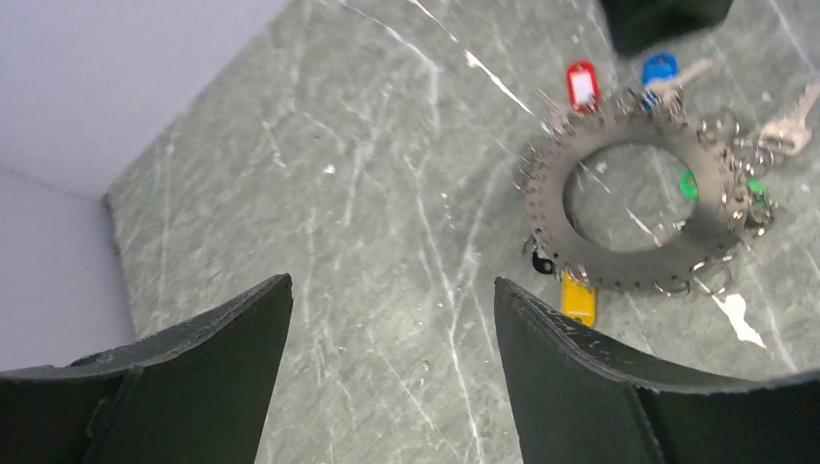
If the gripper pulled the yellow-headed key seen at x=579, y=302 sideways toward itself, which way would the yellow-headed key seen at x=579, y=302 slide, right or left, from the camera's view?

left

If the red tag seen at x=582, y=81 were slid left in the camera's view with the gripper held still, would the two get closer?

yes

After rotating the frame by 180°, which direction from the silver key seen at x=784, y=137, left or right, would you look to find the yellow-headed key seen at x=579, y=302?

right

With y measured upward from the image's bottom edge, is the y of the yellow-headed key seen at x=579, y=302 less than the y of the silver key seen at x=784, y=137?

yes

